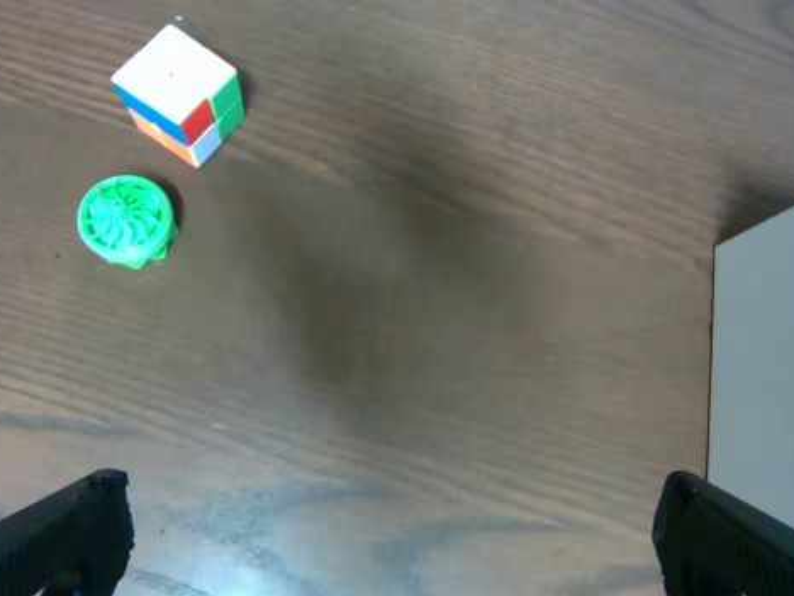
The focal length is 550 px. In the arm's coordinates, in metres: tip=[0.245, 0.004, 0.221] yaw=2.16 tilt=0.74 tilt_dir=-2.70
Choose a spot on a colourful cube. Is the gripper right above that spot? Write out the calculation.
Colourful cube: at (175, 82)
Where the gripper would land: (330, 475)
Offset right in the picture ≈ -0.097 m
Offset up in the picture ≈ 0.213 m
Picture right, in the arm's axes = (cos(yaw), sin(yaw)) = (cos(2.16), sin(2.16)) = (-0.556, 0.831)
Picture up, in the arm's axes = (-sin(yaw), cos(yaw)) = (-0.831, -0.556)
Move = offset right × picture right + offset up × picture up = -0.097 × (-0.556, 0.831) + 0.213 × (-0.831, -0.556) = (-0.123, -0.199) m
Goal = tip + move = (0.245, 0.004) + (-0.123, -0.199) = (0.122, -0.195) m
Distance to move = √((-0.123)² + (-0.199)²) = 0.234 m
Lined up (within 0.02 m)? 0.234 ≥ 0.02, so no
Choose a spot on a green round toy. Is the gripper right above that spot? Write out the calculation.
Green round toy: at (128, 228)
Where the gripper would land: (330, 475)
Offset right in the picture ≈ -0.121 m
Offset up in the picture ≈ 0.135 m
Picture right, in the arm's axes = (cos(yaw), sin(yaw)) = (cos(2.16), sin(2.16)) = (-0.556, 0.831)
Picture up, in the arm's axes = (-sin(yaw), cos(yaw)) = (-0.831, -0.556)
Move = offset right × picture right + offset up × picture up = -0.121 × (-0.556, 0.831) + 0.135 × (-0.831, -0.556) = (-0.045, -0.176) m
Goal = tip + move = (0.245, 0.004) + (-0.045, -0.176) = (0.200, -0.172) m
Distance to move = √((-0.045)² + (-0.176)²) = 0.182 m
Lined up (within 0.02 m)? 0.182 ≥ 0.02, so no
